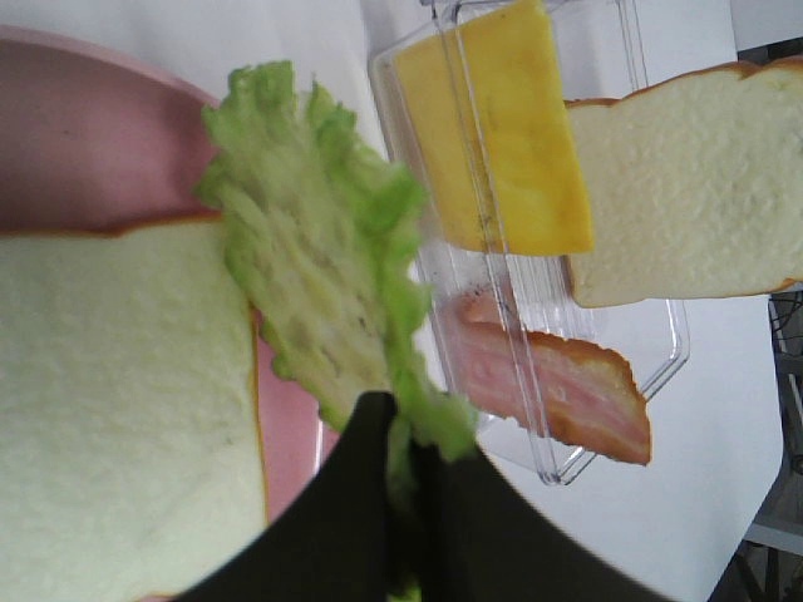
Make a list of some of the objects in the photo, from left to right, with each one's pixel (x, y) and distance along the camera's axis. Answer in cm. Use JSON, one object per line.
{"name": "pink plate", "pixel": [92, 137], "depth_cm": 16.4}
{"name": "white bread slice", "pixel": [132, 468], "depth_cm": 15.8}
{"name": "yellow cheese slice", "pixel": [508, 53], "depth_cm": 19.2}
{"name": "bacon slice", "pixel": [590, 394], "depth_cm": 21.2}
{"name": "clear plastic container", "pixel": [599, 42], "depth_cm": 35.9}
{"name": "white bread slice", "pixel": [694, 181], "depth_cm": 27.4}

